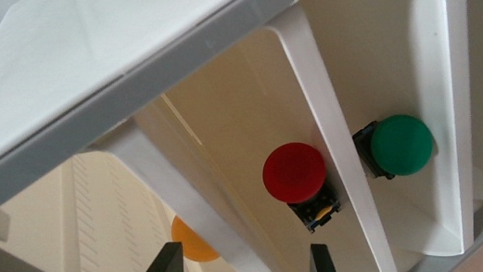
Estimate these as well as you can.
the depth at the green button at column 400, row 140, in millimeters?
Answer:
228
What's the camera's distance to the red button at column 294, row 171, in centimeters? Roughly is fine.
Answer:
22
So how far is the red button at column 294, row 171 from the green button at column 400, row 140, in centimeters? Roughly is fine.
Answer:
7
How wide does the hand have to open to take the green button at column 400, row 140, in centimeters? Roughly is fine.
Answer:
4
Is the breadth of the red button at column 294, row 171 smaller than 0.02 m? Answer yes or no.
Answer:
No
